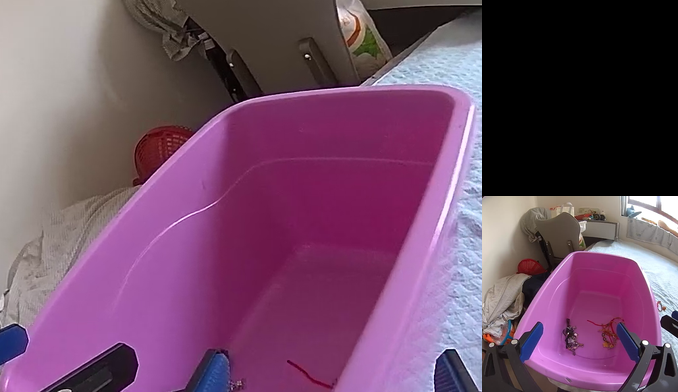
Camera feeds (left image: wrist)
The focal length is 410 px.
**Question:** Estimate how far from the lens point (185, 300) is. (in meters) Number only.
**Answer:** 0.371

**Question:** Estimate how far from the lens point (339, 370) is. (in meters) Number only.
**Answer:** 0.325

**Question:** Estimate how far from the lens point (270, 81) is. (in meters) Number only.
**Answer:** 1.031

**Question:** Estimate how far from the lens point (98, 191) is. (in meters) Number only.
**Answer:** 1.281

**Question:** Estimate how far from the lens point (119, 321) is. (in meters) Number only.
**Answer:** 0.320

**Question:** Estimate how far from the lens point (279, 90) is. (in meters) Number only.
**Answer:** 1.036

